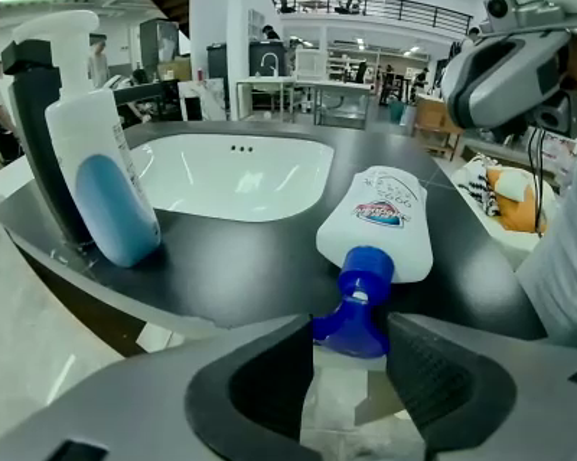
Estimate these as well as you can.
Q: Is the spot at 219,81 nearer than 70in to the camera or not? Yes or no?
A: No
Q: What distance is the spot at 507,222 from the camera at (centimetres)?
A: 86.0cm
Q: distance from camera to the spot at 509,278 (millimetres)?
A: 122mm
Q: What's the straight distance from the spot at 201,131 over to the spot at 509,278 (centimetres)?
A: 62.6cm
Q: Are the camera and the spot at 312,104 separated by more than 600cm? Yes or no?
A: No
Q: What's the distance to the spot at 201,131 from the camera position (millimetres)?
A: 510mm
